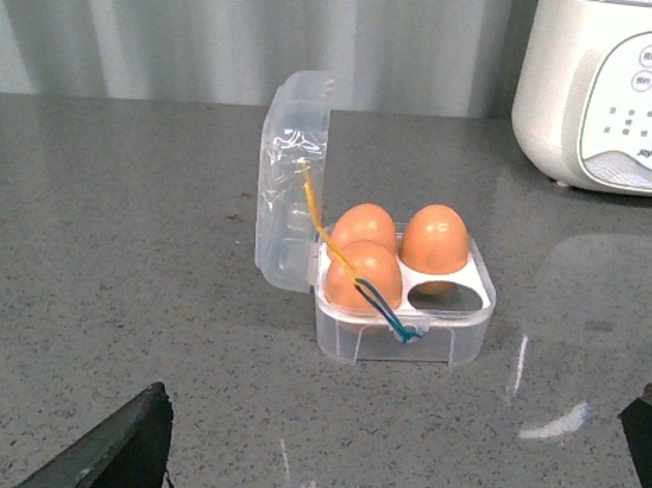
Figure out whether the spot at pixel (556, 142) or the spot at pixel (41, 375) is nearer the camera. Tell me briefly.
Answer:
It's the spot at pixel (41, 375).
Depth estimate for the spot at pixel (574, 4), please. No need to be exact. Tell me briefly.
Answer:
Approximately 465 mm.
Work out which of the spot at pixel (387, 254) and the spot at pixel (133, 141) is closer to the camera. Tell me briefly.
Answer:
It's the spot at pixel (387, 254).
The spot at pixel (261, 425) is how far from the camera? No need to be exact. Tell me briefly.
Answer:
260 mm, roughly.
Let me know the depth of the spot at pixel (501, 336). No need to be exact. Tell me briefly.
Answer:
Estimated at 326 mm.
